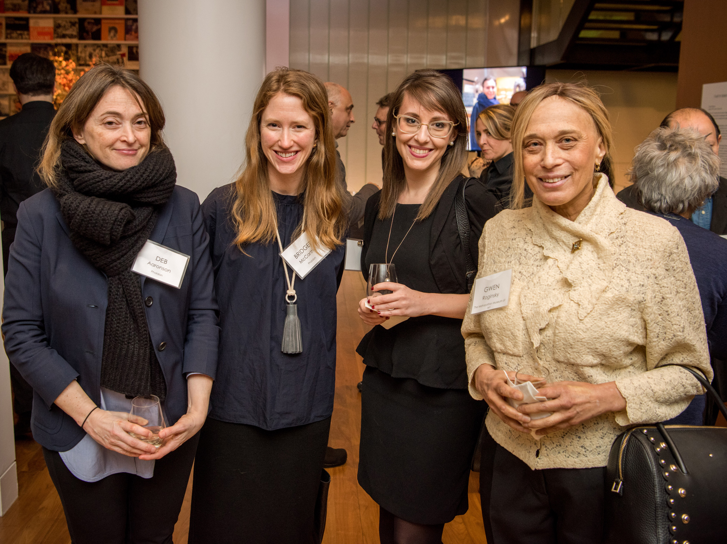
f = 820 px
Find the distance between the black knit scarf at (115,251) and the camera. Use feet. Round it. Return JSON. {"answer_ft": 5}
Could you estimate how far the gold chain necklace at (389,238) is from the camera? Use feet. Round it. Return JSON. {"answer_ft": 6}
